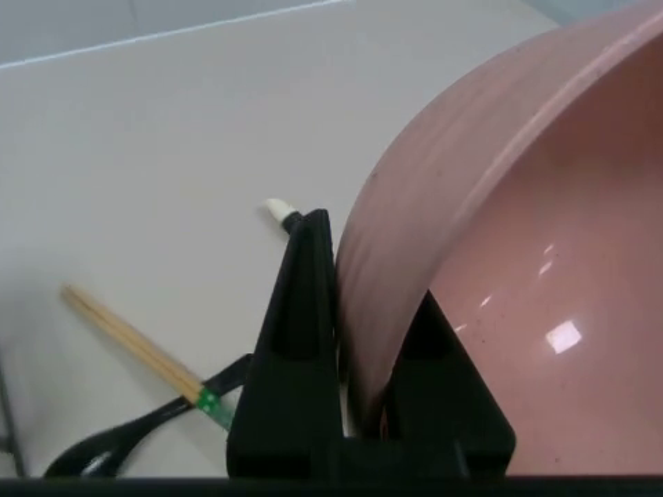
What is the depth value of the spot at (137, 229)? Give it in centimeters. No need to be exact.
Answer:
about 43 cm
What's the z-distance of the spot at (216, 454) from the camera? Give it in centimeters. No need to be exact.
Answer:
about 31 cm
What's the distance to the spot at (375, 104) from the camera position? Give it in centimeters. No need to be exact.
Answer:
about 58 cm
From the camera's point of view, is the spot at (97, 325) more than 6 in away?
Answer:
yes
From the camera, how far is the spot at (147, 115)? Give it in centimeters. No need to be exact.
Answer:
about 53 cm
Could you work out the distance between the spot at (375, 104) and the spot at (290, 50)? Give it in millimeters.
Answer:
about 164 mm
